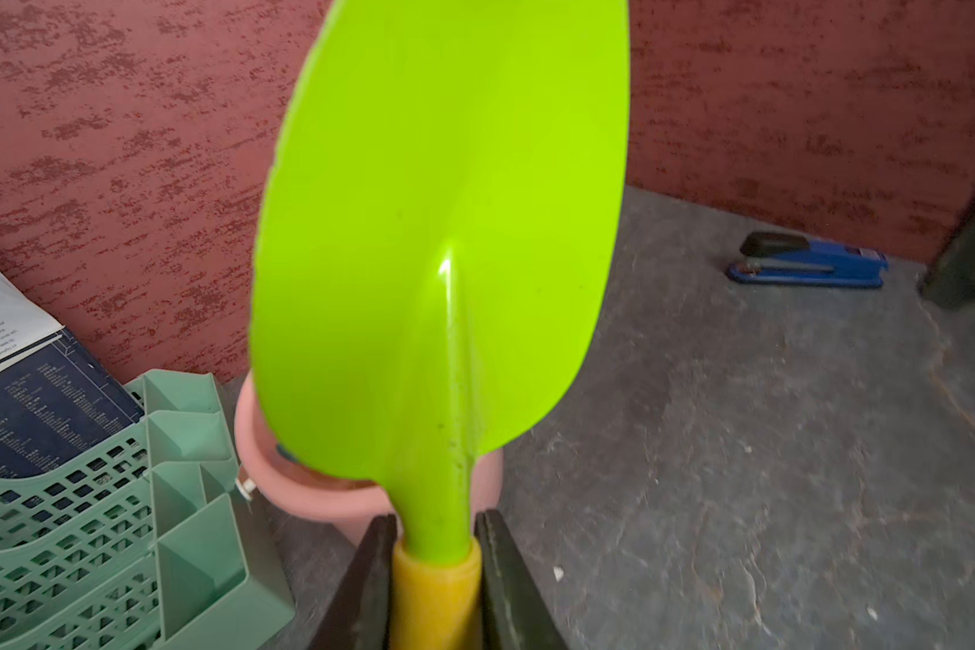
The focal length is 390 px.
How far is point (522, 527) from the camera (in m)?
0.368
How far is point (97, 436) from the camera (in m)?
0.450
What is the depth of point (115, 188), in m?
0.444
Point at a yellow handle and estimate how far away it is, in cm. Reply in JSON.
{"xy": [434, 616], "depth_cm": 7.0}
